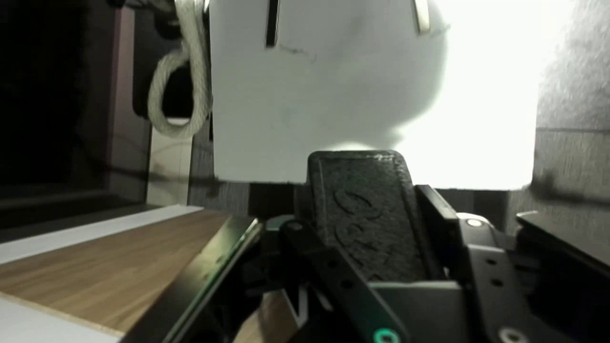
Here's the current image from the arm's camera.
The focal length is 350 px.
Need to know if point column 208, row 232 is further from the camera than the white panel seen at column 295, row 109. yep
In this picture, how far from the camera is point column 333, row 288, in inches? 3.4 inches
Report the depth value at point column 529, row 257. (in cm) 11.6 centimetres
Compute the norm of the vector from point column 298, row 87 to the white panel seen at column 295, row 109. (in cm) 2.2 centimetres
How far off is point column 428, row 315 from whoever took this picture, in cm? 8.6 centimetres
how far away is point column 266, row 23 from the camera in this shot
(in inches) 13.9 inches
